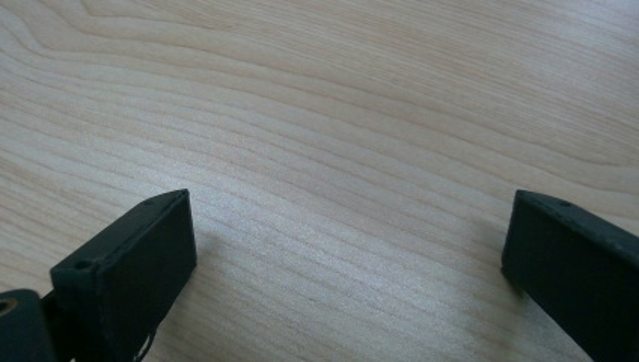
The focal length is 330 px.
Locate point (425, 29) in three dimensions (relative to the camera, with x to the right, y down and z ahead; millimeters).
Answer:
(47, -66, 142)

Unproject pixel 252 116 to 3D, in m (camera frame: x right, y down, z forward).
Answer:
(-0.025, -0.024, 0.122)

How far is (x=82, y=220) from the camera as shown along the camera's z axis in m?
0.105

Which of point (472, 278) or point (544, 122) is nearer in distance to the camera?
point (472, 278)

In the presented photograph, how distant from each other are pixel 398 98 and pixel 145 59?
4.14 inches

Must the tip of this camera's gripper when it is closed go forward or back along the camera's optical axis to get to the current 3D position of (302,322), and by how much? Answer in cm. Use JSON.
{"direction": "back", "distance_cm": 2.1}

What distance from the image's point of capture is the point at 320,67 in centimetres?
13.3

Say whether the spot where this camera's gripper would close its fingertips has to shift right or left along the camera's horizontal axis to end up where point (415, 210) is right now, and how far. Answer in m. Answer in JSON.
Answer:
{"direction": "right", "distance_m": 0.022}

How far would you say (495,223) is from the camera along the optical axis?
10.3 cm

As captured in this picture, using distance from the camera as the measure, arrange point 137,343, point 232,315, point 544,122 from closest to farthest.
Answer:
point 137,343 < point 232,315 < point 544,122

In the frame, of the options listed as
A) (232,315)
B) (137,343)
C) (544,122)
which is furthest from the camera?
(544,122)

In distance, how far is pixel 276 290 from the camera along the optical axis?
0.311ft

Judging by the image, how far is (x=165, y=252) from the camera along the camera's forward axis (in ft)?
0.219

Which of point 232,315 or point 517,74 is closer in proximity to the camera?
point 232,315

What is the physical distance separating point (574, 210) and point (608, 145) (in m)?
0.067

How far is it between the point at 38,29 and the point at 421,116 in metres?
0.169

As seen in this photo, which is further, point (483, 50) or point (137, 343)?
point (483, 50)

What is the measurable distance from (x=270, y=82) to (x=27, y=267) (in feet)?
0.327

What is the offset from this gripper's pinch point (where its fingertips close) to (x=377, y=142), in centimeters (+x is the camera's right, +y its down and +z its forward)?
(1.2, -2.0, 0.4)

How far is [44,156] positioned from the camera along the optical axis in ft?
0.379

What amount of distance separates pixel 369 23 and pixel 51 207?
14.0 cm

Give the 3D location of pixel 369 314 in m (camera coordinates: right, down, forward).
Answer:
(0.014, 0.038, 0.092)

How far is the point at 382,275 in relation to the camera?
9.6 centimetres

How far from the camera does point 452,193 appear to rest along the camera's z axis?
108 millimetres

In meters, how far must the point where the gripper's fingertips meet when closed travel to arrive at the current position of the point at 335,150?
0.018

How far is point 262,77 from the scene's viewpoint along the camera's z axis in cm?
13.1
